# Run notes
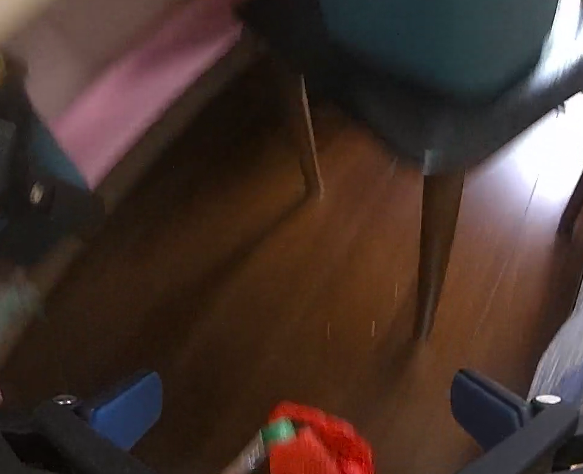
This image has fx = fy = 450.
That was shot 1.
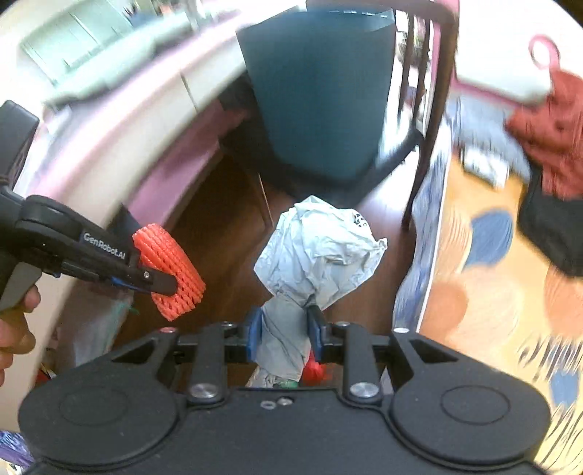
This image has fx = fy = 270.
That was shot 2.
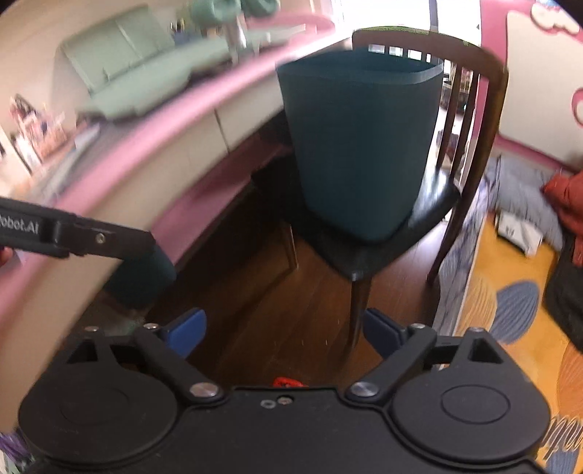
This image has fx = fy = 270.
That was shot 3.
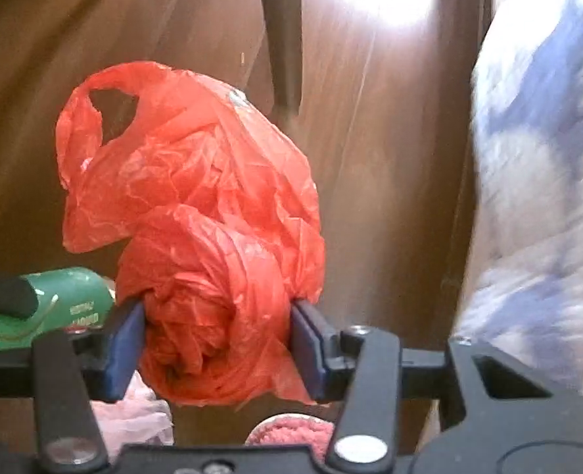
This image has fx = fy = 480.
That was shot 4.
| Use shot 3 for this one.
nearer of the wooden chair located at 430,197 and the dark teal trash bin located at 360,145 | The dark teal trash bin |
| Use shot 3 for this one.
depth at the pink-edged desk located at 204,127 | 32.2 centimetres |
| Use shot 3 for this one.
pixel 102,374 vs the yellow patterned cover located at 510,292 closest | Pixel 102,374 |
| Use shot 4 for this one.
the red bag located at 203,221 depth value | 13.2 centimetres |
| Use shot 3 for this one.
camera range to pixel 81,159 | 28.4 centimetres |
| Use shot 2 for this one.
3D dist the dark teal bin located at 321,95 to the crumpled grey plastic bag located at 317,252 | 29.4 centimetres |
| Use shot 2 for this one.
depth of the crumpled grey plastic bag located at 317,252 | 13.1 centimetres |
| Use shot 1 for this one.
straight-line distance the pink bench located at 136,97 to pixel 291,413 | 64.5 centimetres |
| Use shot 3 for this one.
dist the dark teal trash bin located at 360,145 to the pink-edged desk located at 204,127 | 20.4 centimetres |
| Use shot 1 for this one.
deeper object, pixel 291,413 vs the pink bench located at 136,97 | The pink bench located at 136,97 |
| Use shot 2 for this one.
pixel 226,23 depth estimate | 36.5 centimetres |
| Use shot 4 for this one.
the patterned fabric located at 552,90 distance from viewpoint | 21.6 centimetres |
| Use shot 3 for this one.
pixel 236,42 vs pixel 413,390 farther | Pixel 236,42 |
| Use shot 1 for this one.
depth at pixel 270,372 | 73.4 centimetres |
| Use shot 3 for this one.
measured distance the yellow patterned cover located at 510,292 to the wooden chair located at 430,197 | 26.6 centimetres |
